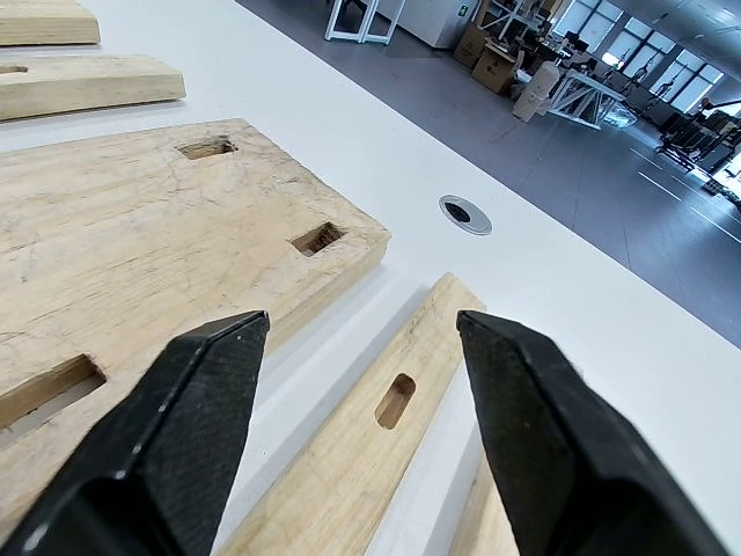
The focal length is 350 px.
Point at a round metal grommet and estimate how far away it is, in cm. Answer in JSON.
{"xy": [461, 211], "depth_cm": 34.5}
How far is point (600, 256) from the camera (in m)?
0.403
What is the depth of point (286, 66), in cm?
41.2
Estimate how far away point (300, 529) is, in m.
0.109
